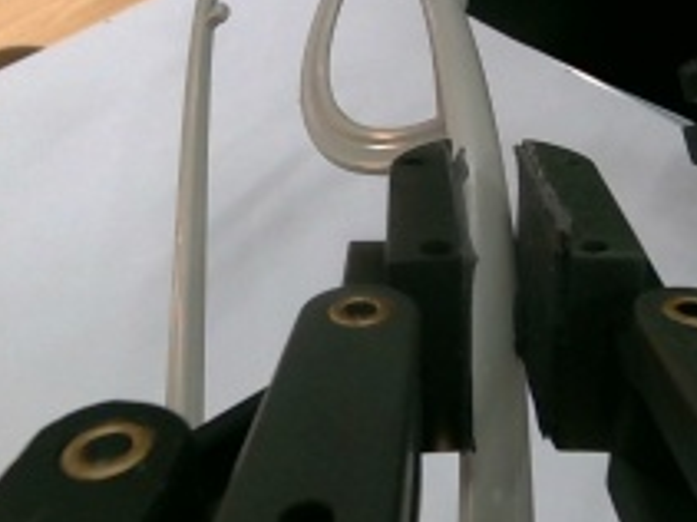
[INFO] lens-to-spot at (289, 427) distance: 0.06 meters.
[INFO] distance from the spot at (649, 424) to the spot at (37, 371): 0.29 meters.
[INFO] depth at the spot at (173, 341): 0.32 meters.
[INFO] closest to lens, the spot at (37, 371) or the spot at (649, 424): The spot at (649, 424).
